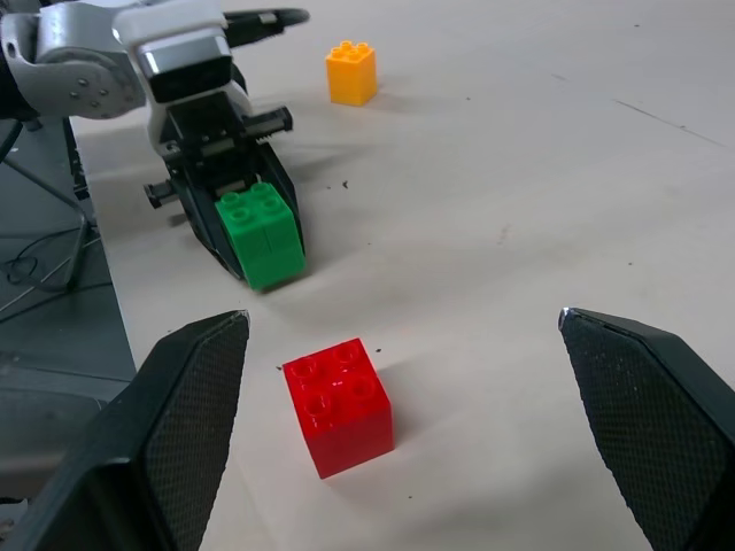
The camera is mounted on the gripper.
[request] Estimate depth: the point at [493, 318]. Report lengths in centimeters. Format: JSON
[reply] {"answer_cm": 20.8}
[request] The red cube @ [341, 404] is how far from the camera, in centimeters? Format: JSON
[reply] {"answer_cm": 14.8}
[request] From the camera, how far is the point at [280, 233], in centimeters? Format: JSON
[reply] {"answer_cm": 21.3}
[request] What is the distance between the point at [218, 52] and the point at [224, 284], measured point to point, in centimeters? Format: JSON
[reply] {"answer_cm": 11.0}
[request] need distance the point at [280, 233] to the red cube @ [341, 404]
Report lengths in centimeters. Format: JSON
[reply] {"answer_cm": 9.5}
